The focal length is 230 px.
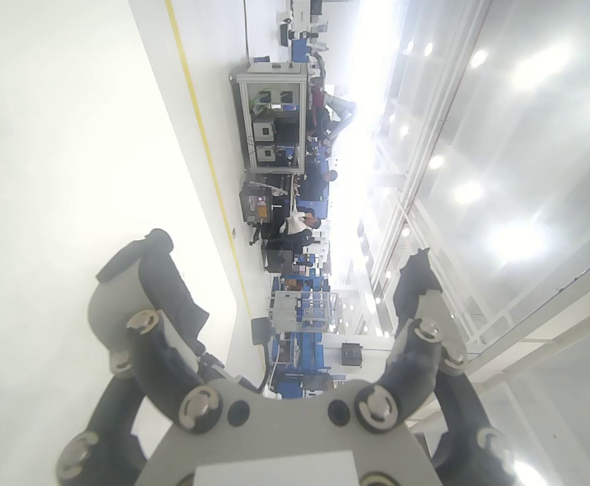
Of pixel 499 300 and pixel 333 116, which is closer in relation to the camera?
pixel 333 116

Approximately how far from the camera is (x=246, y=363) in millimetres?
3719

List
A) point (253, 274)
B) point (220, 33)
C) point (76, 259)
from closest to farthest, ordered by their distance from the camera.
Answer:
1. point (76, 259)
2. point (220, 33)
3. point (253, 274)

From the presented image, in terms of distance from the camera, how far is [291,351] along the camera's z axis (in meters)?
5.36

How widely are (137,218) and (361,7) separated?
7.03 metres

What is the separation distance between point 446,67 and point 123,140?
615.6 centimetres

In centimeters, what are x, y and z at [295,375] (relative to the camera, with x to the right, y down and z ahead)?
(1.5, 300.0, 518.7)

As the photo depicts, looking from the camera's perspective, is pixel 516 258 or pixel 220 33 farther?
pixel 516 258

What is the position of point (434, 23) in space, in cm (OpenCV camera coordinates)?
(283.6, -444.6, 482.3)

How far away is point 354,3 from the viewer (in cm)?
500.8

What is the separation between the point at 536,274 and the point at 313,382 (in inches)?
178.04

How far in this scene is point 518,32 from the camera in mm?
3477

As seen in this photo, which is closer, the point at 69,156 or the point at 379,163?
the point at 69,156

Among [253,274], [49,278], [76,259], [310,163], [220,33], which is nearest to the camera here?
[49,278]

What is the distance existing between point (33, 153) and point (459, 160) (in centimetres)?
580.9

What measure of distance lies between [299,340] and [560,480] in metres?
4.55

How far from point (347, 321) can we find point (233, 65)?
6347 millimetres

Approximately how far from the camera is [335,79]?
226.27 inches

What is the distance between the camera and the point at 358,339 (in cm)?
605.8

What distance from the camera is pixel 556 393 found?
3737 millimetres

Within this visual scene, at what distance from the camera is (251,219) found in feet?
10.94

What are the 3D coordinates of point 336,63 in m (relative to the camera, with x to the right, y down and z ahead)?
(0.990, -4.212, 5.573)

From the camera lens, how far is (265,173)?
129.68 inches
